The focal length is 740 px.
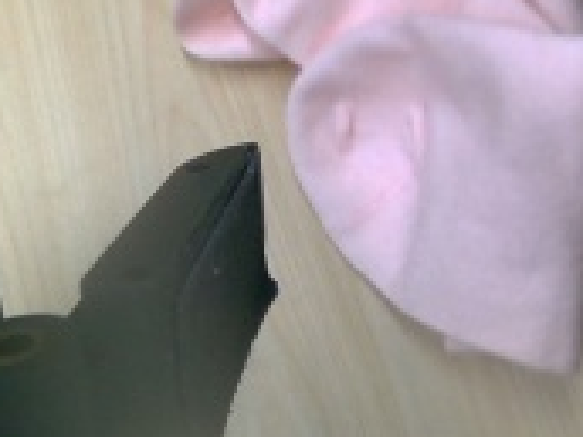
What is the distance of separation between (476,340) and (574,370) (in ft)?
0.081

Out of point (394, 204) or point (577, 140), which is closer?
point (577, 140)

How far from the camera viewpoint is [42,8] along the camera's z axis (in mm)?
258

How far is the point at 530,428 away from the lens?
0.194 metres

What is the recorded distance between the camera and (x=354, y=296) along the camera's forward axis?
8.38 inches

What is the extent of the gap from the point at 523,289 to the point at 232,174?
102 millimetres

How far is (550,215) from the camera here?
0.162 m

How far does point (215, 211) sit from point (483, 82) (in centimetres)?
10.3

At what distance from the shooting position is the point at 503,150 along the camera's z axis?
0.166m

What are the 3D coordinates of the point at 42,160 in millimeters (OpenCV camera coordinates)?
(-77, -19, 248)

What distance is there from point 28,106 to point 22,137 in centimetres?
1.0

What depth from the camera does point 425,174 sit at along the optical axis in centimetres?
19.2

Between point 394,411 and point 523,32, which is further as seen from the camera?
point 394,411

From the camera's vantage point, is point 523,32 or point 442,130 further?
point 442,130

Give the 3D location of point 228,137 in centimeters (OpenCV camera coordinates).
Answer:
(-1.8, -2.5, 23.1)

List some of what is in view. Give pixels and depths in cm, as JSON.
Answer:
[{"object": "cloth", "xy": [445, 127], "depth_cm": 18.4}]

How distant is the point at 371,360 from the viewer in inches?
8.24

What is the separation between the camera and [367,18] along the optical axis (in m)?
0.206
